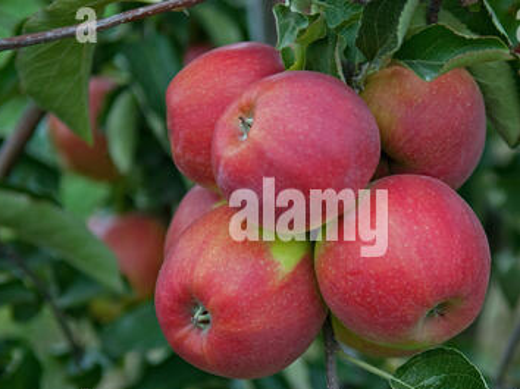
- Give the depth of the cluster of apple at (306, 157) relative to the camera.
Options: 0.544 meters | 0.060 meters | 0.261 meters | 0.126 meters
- 0.544 meters
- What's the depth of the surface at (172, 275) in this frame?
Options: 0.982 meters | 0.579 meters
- 0.579 meters
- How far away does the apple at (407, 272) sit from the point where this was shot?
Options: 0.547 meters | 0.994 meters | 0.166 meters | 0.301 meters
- 0.547 meters
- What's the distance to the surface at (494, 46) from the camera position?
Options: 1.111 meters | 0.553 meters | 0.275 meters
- 0.553 meters
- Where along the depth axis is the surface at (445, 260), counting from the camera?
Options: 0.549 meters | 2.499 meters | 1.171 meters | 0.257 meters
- 0.549 meters
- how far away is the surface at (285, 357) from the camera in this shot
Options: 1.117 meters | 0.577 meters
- 0.577 meters
